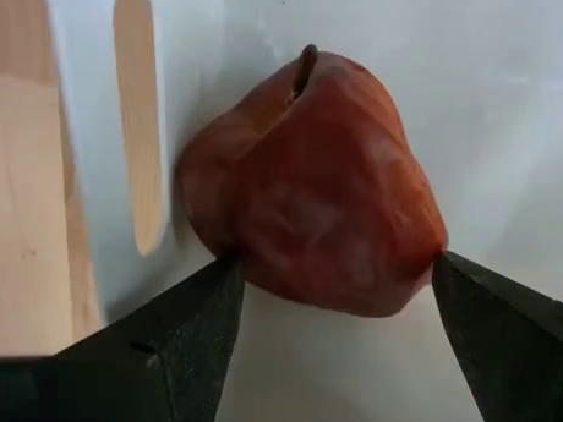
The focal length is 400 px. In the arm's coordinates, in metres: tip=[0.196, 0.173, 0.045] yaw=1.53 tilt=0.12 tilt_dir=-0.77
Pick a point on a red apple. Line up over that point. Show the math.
Red apple: pixel (318, 190)
Going straight down, the gripper lands at: (348, 270)
Gap right in the picture ~ -0.009 m
Gap up in the picture ~ 0.023 m
Picture right, in the arm's axes = (cos(yaw), sin(yaw)) = (cos(1.53), sin(1.53)) = (0.041, 0.999)
Picture up, in the arm's axes = (-sin(yaw), cos(yaw)) = (-0.999, 0.041)
Move = gap right * picture right + gap up * picture up = -0.009 * (0.041, 0.999) + 0.023 * (-0.999, 0.041) = (-0.023, -0.008) m
Goal = tip + move = (0.196, 0.173) + (-0.023, -0.008) = (0.173, 0.165) m
Length of the move = sqrt((-0.023)**2 + (-0.008)**2) = 0.024 m
Already lined up (within 0.02 m)? 0.024 >= 0.02, so no
